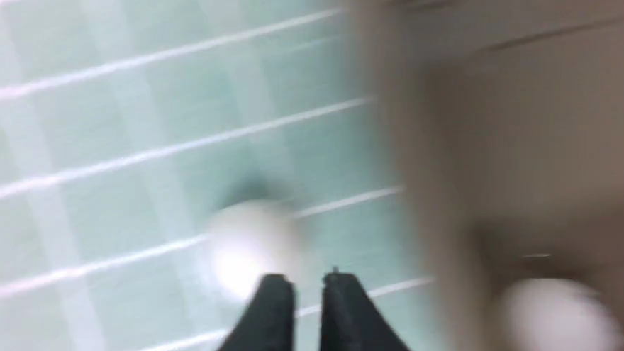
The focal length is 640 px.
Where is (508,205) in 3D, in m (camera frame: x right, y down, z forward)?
(0.081, 0.012, 0.266)

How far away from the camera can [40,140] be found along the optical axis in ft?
0.842

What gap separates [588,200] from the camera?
26.8 centimetres

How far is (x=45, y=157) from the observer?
0.842ft

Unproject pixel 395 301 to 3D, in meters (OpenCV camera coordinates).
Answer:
(0.034, 0.051, 0.264)

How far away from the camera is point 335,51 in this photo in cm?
26.7

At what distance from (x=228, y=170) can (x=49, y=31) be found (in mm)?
93

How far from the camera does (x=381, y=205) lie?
0.265 meters

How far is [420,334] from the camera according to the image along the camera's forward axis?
0.868ft

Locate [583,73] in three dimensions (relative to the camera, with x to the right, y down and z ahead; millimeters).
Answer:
(113, -43, 270)

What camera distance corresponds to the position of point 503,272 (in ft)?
0.870

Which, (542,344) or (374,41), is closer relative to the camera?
(542,344)

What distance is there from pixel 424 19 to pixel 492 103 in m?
0.045

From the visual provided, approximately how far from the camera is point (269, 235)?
0.827 feet

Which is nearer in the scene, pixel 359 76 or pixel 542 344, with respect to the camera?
pixel 542 344

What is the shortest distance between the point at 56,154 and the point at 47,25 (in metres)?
0.053

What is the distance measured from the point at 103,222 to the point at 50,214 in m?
0.021

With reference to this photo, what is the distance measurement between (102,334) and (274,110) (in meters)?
0.113

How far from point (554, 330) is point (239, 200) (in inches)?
5.08

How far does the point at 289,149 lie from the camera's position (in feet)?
0.865
